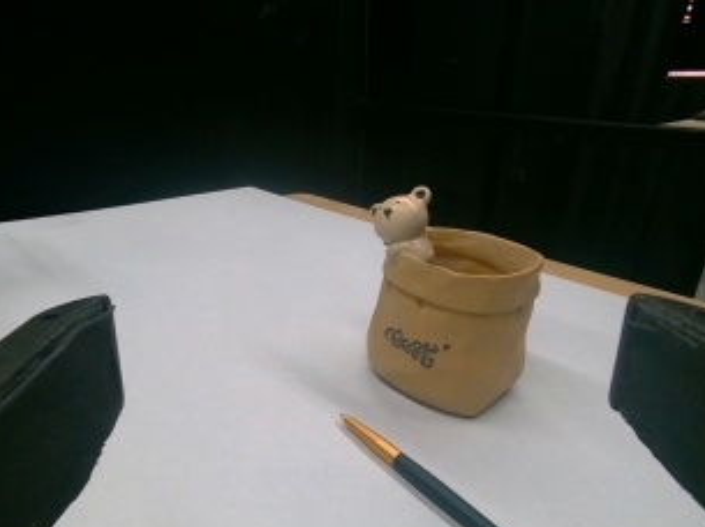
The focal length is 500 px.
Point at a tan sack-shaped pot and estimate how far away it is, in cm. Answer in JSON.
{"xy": [451, 336], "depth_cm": 23.7}
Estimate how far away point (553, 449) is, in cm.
23.5
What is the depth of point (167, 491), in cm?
20.3
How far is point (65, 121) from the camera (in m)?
0.848
